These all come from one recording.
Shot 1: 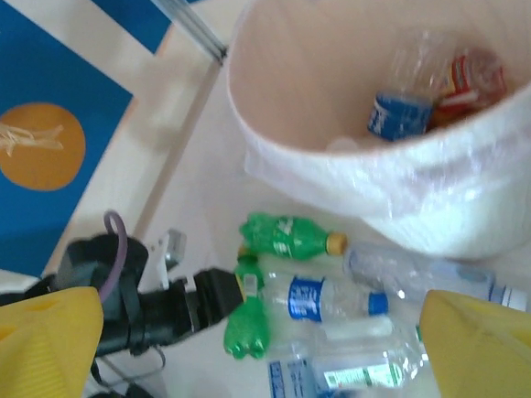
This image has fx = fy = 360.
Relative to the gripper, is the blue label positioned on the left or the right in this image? right
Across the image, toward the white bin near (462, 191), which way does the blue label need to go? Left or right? right
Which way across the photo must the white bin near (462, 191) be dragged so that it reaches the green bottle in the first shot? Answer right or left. left
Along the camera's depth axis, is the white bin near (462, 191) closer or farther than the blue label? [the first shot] closer
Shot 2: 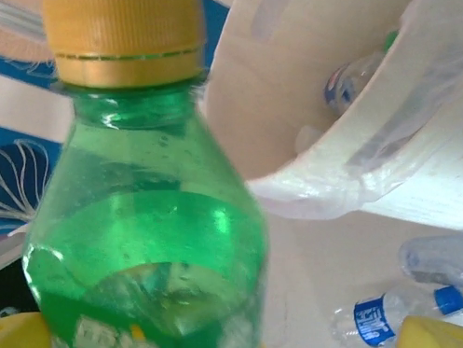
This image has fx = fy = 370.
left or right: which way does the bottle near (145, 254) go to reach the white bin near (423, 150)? right
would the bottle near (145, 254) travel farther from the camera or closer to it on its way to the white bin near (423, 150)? farther
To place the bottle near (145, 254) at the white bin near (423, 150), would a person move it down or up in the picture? up
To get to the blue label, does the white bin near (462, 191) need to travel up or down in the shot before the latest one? down
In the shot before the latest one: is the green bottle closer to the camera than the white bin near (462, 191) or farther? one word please farther
